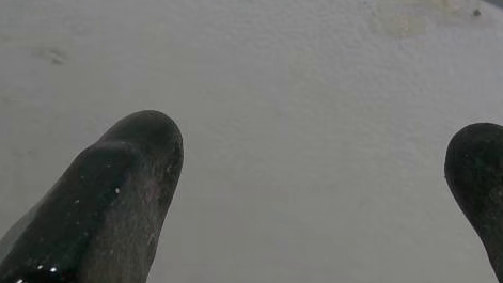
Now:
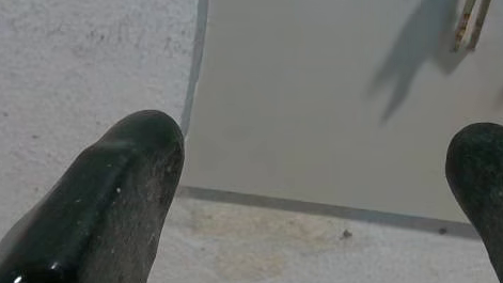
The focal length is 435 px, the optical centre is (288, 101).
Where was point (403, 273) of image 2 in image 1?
out of view
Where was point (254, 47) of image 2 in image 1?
out of view
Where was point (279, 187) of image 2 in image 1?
out of view
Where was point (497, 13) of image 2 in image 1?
out of view
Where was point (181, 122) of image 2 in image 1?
out of view
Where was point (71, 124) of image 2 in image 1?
out of view
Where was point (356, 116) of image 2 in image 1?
out of view
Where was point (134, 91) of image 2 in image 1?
out of view
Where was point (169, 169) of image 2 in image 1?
on the gripper
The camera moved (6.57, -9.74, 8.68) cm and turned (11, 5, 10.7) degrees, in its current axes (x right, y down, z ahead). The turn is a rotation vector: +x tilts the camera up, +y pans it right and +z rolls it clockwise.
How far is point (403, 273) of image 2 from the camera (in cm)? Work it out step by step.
In image 1: out of view, so can't triangulate
Estimated depth ≈ 25.3 cm
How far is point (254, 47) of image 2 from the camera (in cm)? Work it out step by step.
In image 1: out of view, so can't triangulate
Estimated depth ≈ 19.9 cm
